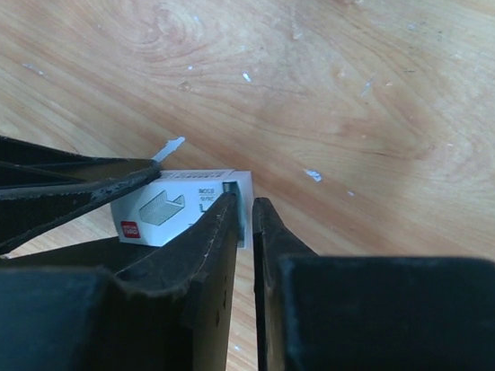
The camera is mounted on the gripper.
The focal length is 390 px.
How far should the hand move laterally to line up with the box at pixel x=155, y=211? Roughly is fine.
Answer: Something like 4 cm to the left.
